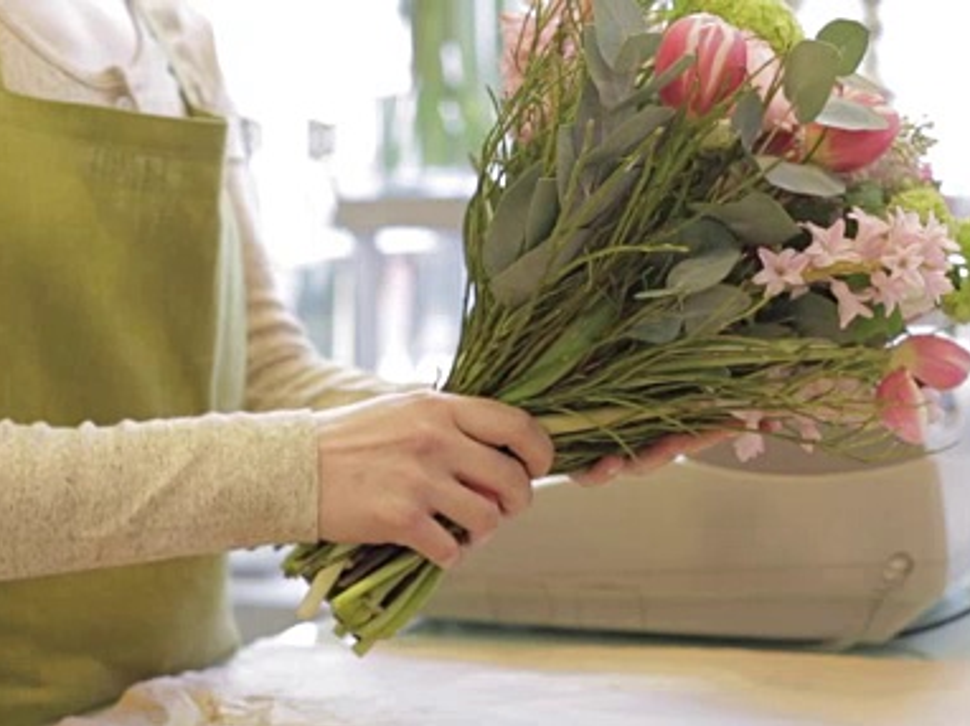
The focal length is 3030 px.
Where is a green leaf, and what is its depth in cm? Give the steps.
Pixel: (564, 351)
Edge pixels: (506, 402), (615, 303)
Apparent size = sqrt((615 - 506)^2 + (402 - 303)^2) = 147 px
True size: about 7.7 cm
Distance from the camera = focal length * true size / apparent size = 3030 * 7.7 / 147 = 158.7 cm
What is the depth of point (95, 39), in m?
1.853
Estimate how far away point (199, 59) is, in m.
1.986
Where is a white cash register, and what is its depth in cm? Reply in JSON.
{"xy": [760, 544], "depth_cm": 197.1}
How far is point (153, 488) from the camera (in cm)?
159.9
